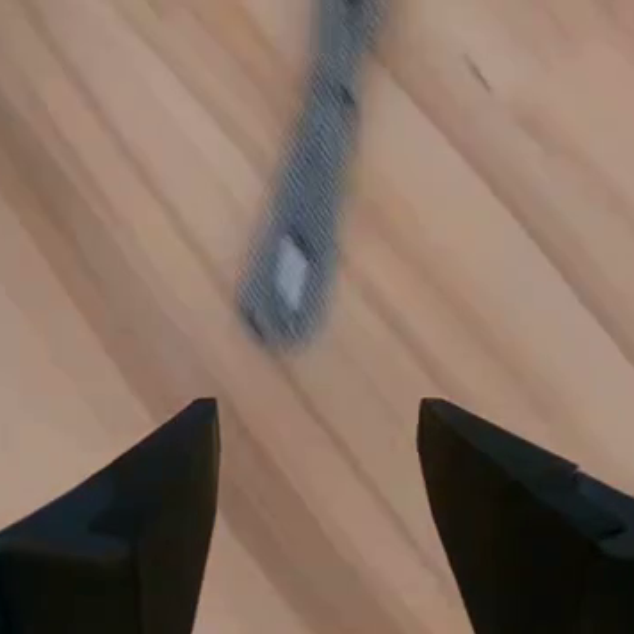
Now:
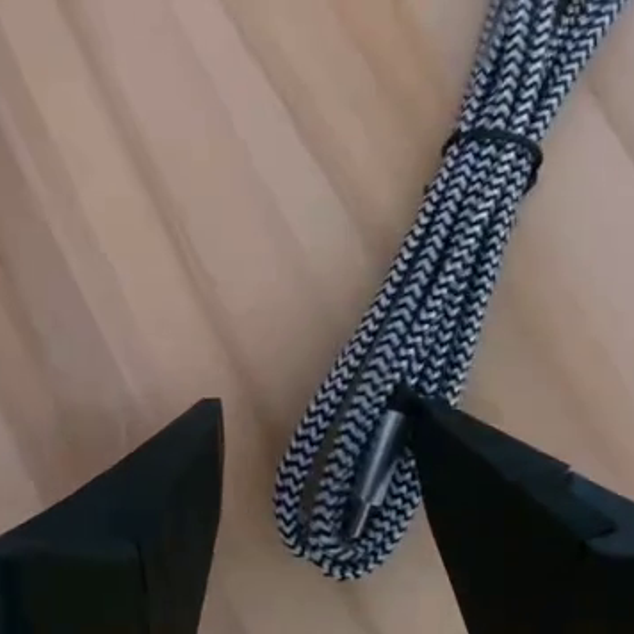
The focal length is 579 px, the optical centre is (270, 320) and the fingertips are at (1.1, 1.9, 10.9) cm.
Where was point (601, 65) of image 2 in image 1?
[387, 45]
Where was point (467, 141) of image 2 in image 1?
[310, 96]
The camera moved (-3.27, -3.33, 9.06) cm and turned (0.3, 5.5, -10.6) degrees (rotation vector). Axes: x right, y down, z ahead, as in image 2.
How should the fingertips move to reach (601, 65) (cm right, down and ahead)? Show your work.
In image 1: (387, 45)
Lens distortion: small
With the camera's turn undone = (387, 45) rotated by (-0.3, -5.5, 10.6) degrees = (377, 74)
Disparity in x = 377 - 601 = -224 px
Pixels from centre = 377 - 270 = 107 px
Depth = (focal length * move right - pixels from centre * move ahead) / disparity = (579 * (-3.27) - 107 * 9.06) / (-224) = (-1893.33 - 969.42) / (-224) = -2862.75 / (-224) = 12.8 cm
Right of the camera = (x - centre x) * depth / focal length = (601 - 270) * 12.8 / 579 = 7.3 cm
Down from the camera = (y - centre y) * depth / focal length = (65 - 320) * 12.8 / 579 = -5.6 cm
Offset = (right, down, depth) - fingertips = (7.3, -5.6, 12.8) - (1.1, 1.9, 10.9) = (6.2, -7.5, 1.9) cm
Between the fingers? no
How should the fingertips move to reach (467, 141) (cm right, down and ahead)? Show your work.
In image 1: (310, 96)
Lens distortion: small
With the camera's turn undone = (310, 96) rotated by (-0.3, -5.5, 10.6) degrees = (295, 107)
Disparity in x = 295 - 467 = -172 px
Pixels from centre = 295 - 270 = 25 px
Depth = (focal length * move right - pixels from centre * move ahead) / disparity = (579 * (-3.27) - 25 * 9.06) / (-172) = (-1893.33 - 226.5) / (-172) = -2119.83 / (-172) = 12.3 cm
Right of the camera = (x - centre x) * depth / focal length = (467 - 270) * 12.3 / 579 = 4.2 cm
Down from the camera = (y - centre y) * depth / focal length = (141 - 320) * 12.3 / 579 = -3.8 cm
Offset = (right, down, depth) - fingertips = (4.2, -3.8, 12.3) - (1.1, 1.9, 10.9) = (3.1, -5.7, 1.4) cm
Between the fingers? no
